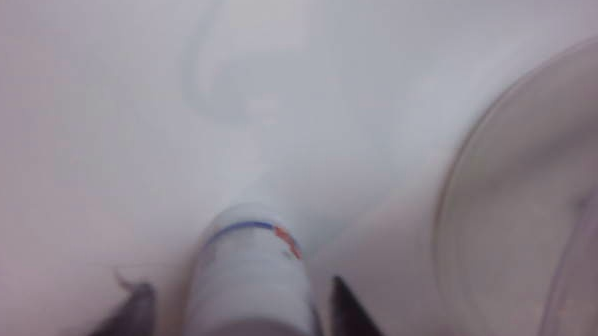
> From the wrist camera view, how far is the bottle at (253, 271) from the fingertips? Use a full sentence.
The distance separating the bottle at (253, 271) from the fingertips is 0.3 inches.
